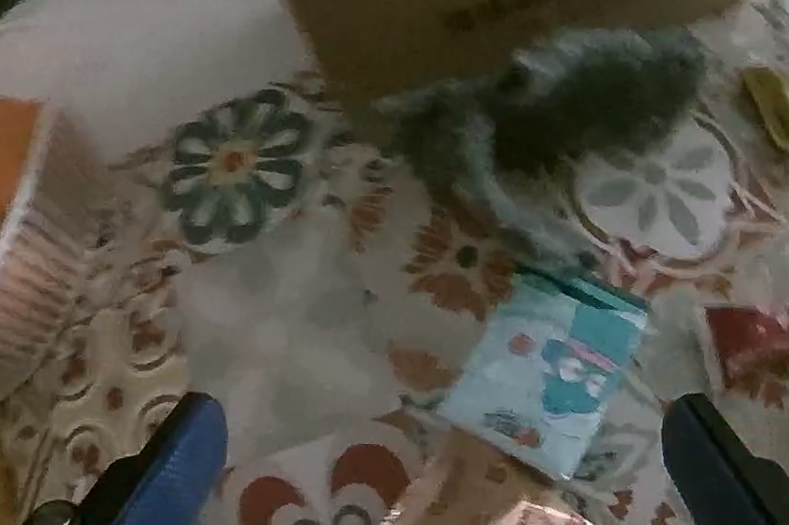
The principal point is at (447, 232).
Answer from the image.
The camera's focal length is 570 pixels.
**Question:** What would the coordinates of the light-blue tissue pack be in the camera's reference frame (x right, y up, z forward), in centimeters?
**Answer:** (3.5, -4.3, 19.5)

